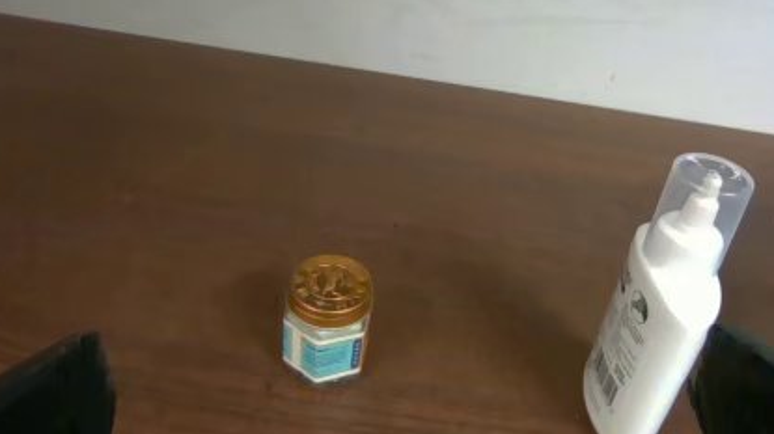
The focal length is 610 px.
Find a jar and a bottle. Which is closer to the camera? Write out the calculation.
Jar: at (331, 293), depth: about 27.6 cm
Bottle: at (663, 311), depth: about 23.1 cm
Comparison: 23.1 < 27.6
Closer: bottle
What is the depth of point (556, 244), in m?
0.41
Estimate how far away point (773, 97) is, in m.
0.60
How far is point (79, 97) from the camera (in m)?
0.52
